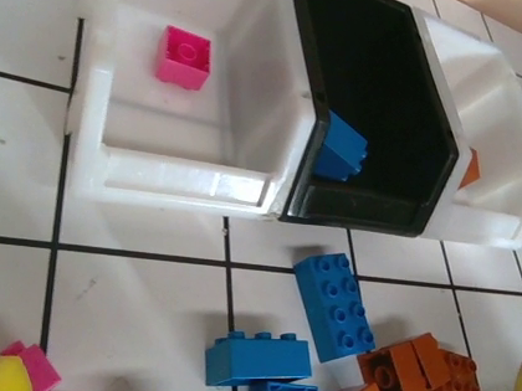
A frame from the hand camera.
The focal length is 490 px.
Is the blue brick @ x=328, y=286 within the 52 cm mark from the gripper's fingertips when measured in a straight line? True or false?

True

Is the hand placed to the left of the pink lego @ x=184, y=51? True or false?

False

